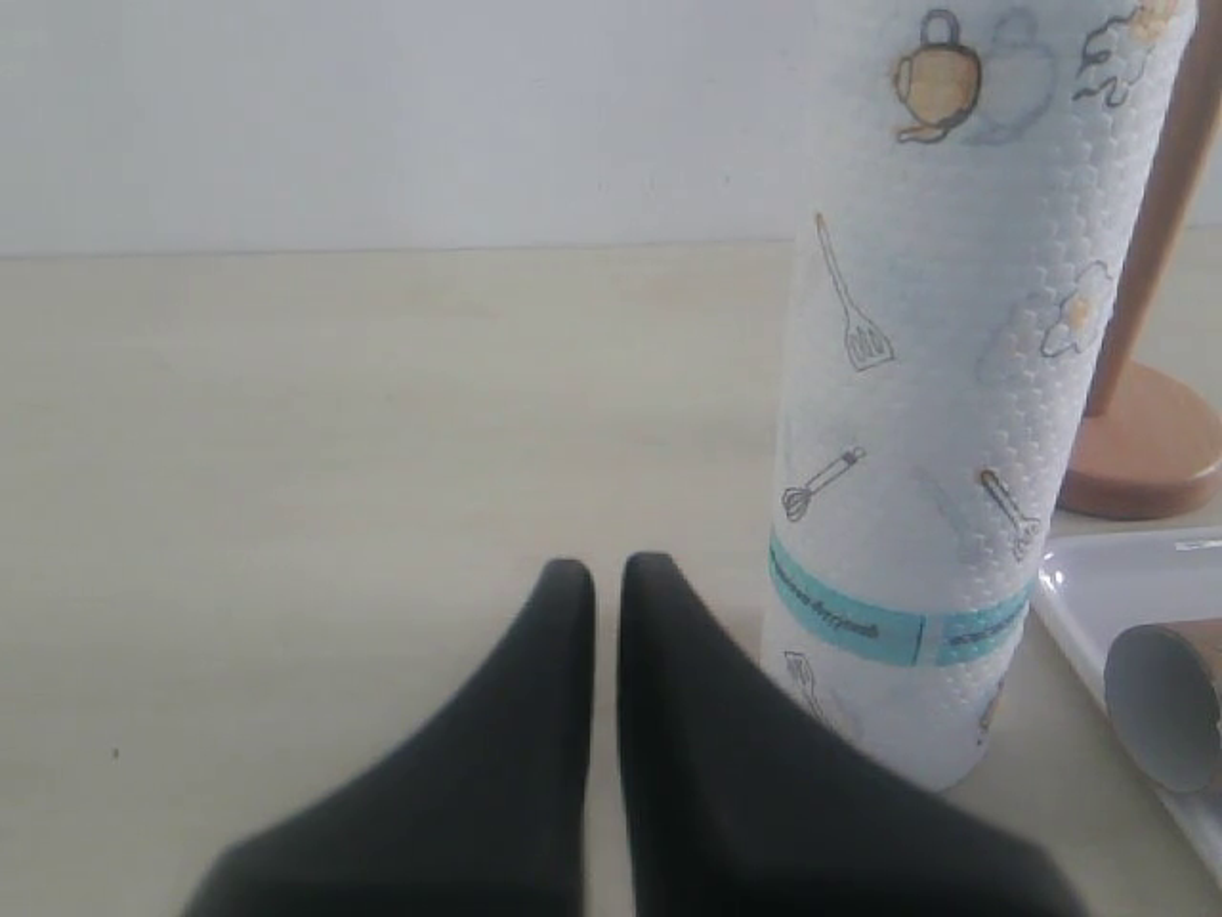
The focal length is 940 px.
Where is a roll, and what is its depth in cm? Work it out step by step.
Position in the image: (957, 423)
Edge pixels: (788, 317), (1086, 402)
Span in pixels = √((1086 − 788)² + (402 − 317)²) = 310 px
Actual span ≈ 7.5 cm
Distance = focal length × actual span / span in pixels = 940 × 7.5 / 310 = 22.7 cm
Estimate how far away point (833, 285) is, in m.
0.228
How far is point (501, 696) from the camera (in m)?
0.081
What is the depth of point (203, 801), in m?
0.301
